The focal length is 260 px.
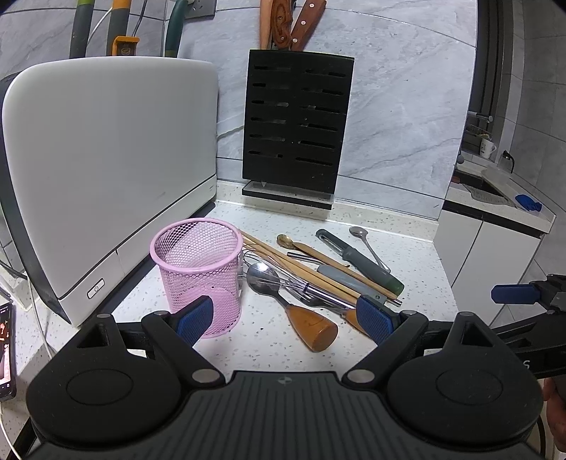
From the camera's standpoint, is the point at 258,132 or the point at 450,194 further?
the point at 450,194

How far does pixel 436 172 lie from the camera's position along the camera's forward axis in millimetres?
436

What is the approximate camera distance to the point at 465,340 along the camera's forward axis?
82 millimetres

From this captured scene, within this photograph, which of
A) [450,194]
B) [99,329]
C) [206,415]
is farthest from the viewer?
[450,194]

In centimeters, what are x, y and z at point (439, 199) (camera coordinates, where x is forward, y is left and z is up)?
(46.3, -30.1, 8.3)

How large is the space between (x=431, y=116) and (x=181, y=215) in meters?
0.467

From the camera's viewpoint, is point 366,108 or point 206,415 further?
point 366,108

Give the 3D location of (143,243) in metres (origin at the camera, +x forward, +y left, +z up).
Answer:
(0.332, 0.196, -0.002)

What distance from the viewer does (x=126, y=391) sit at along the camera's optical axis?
5.0cm

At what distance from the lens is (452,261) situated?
1.057m

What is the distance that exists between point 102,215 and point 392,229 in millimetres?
484

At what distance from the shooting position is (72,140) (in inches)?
7.26

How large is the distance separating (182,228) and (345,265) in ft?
0.797

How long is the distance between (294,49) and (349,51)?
0.304ft

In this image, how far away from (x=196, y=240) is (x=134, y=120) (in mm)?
164

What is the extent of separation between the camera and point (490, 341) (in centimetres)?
6.7

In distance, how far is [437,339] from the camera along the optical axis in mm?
91

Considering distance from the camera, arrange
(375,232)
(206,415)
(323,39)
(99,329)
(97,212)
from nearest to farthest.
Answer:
(206,415)
(99,329)
(97,212)
(323,39)
(375,232)

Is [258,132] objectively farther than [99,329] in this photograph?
Yes

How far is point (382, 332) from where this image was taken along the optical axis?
117mm

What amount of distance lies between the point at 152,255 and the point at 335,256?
11.18 inches

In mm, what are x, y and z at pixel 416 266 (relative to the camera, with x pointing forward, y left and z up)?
(422, -223, -43)

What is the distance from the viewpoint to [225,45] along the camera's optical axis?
15.38 inches
